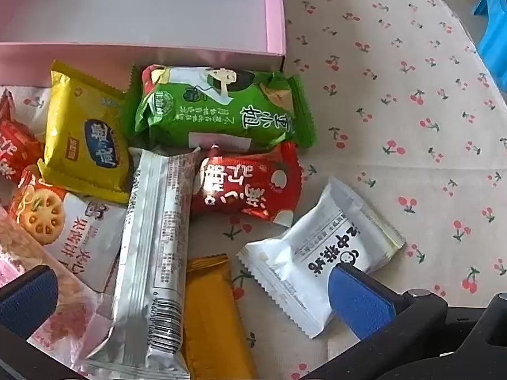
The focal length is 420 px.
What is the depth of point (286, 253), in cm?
21.6
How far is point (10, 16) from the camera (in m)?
0.356
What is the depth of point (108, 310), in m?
0.180
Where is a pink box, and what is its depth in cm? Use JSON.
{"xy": [105, 1], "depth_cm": 37.1}
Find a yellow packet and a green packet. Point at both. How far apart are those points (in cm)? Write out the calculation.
Yellow packet: pixel (86, 147), depth ≈ 23.4 cm
Green packet: pixel (244, 112), depth ≈ 24.1 cm
Gap across the image ≈ 9.4 cm
Depth gap = 24.1 − 23.4 = 0.7 cm
Distance = √(gap across the image² + depth gap²) = √(9.4² + 0.7²) = 9.4 cm
